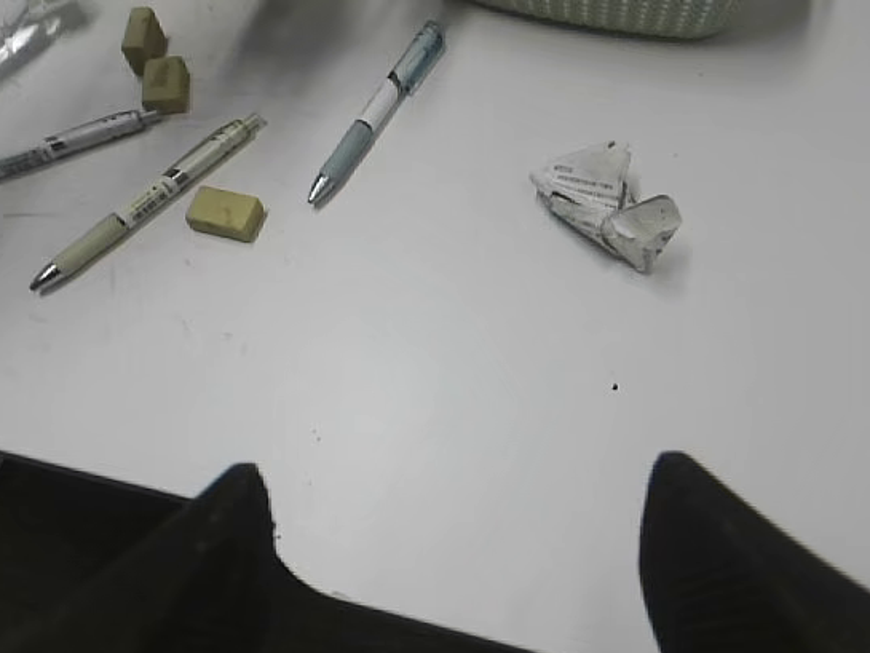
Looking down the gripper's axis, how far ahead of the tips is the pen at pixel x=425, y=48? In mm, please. The pen at pixel x=425, y=48: 372 millimetres.
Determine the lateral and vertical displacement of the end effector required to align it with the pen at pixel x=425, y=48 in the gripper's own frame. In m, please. To center the pen at pixel x=425, y=48 on the tool axis, the gripper moves 0.011 metres left and 0.046 metres up.
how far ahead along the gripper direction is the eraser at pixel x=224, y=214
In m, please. It's 0.288 metres.
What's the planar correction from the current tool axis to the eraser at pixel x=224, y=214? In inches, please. The gripper should go 4.4 inches left and 1.0 inches down.
